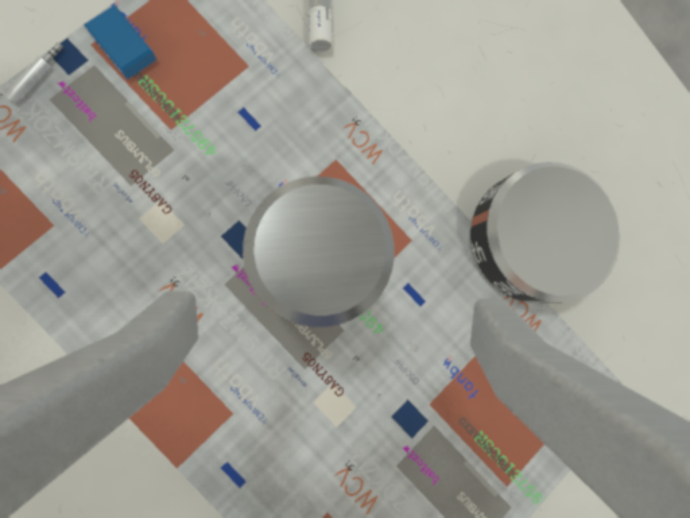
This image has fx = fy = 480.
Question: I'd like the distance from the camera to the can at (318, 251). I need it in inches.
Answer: 6.4

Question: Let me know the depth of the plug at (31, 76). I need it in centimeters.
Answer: 27.9

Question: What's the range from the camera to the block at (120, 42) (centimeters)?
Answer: 28.2

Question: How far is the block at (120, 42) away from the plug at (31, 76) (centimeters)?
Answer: 5.5

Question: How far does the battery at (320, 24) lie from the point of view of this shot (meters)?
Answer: 0.298

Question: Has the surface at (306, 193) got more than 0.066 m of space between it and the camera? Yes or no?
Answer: Yes.

